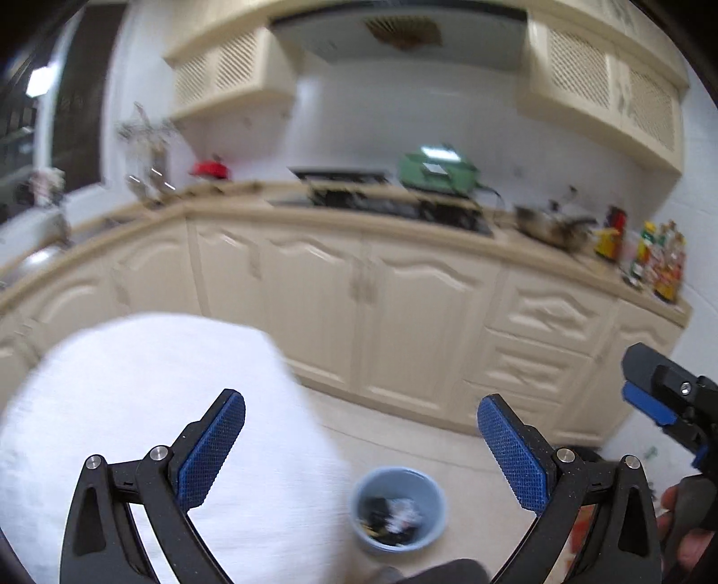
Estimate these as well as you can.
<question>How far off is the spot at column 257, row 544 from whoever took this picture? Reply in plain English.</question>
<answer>That's 17 cm.</answer>
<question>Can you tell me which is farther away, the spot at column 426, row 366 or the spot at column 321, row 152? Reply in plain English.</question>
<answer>I think the spot at column 321, row 152.</answer>
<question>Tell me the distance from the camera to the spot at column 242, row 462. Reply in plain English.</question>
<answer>Around 23 cm.</answer>
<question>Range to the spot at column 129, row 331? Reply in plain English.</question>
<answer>Looks like 39 cm.</answer>
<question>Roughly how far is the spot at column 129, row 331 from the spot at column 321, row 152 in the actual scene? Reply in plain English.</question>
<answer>Just about 131 cm.</answer>
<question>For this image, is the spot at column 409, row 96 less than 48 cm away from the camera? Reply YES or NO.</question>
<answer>NO.</answer>
